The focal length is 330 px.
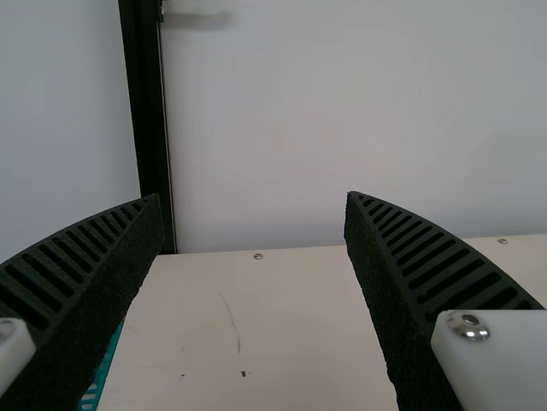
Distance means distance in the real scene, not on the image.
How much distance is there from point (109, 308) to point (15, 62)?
49.1 cm

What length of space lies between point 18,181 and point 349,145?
1.659 ft

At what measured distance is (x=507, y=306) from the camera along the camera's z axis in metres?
0.076

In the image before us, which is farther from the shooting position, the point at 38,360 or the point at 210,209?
the point at 210,209

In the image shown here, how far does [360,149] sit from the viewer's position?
54.7cm

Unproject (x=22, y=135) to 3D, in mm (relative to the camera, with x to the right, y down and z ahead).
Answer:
(-354, -90, 465)

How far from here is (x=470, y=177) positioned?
0.600 metres

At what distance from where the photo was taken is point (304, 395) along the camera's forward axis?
32.2 centimetres

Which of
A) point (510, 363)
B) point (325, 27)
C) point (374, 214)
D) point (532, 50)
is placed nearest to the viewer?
point (510, 363)

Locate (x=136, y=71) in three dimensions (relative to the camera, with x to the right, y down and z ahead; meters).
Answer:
(-0.178, -0.166, 0.430)

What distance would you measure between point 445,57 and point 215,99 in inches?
14.05

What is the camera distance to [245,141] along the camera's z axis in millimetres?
516

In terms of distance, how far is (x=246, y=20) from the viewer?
45.2cm

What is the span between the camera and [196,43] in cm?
45.4

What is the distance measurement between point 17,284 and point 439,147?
60.7cm

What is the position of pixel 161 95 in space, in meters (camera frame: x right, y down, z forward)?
(-0.151, -0.141, 0.450)

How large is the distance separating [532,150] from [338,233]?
0.381m

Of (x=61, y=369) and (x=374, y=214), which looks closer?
(x=61, y=369)

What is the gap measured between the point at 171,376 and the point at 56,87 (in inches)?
15.71

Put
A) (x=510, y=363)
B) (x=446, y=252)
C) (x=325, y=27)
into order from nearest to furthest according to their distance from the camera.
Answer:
(x=510, y=363) < (x=446, y=252) < (x=325, y=27)

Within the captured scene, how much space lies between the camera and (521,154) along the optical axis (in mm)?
595

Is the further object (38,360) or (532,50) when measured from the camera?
(532,50)

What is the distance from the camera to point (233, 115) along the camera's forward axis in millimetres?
498
